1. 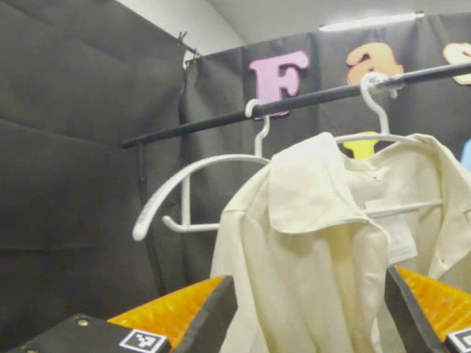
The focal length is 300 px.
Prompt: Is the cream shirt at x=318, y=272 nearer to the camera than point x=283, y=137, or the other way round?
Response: cream shirt at x=318, y=272

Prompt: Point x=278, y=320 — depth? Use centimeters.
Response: 28.0

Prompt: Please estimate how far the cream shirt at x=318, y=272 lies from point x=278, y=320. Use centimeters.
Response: 7.7

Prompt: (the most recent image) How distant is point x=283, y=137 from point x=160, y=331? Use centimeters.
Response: 109.6

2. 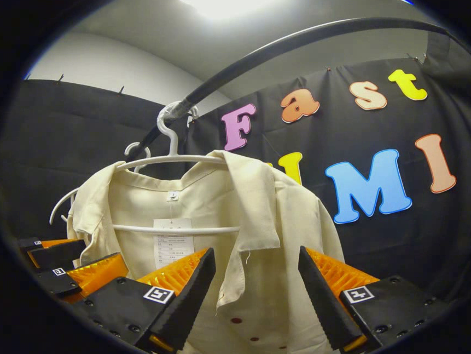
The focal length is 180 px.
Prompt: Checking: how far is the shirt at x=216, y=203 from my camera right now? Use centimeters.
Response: 21.6

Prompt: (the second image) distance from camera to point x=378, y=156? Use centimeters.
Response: 55.5

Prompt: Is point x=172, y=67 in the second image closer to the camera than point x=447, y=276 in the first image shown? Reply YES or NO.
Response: NO

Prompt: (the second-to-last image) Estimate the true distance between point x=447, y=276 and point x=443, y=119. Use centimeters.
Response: 75.1

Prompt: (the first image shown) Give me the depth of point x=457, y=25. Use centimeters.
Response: 78.0

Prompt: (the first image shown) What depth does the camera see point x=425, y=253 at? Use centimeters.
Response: 33.7

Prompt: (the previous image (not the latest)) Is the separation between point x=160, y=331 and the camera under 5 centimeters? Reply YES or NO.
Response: NO

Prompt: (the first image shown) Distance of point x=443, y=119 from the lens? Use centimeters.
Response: 80.4

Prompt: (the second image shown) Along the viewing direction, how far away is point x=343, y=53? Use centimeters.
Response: 131.7

